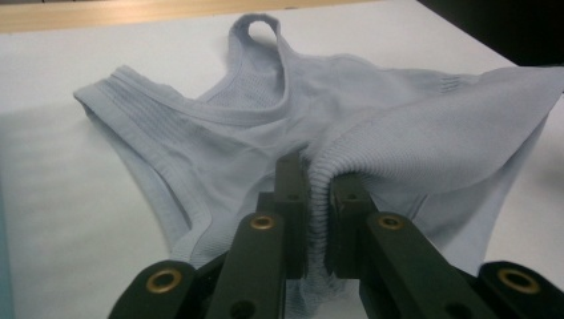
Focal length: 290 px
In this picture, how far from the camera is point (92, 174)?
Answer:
Roughly 19.8 centimeters
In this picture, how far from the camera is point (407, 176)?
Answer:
Roughly 14.2 centimeters
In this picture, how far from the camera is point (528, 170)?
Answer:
Roughly 29.7 centimeters
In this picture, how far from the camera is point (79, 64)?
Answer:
Roughly 26.2 centimeters
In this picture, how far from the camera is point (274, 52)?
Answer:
Roughly 31.1 centimeters
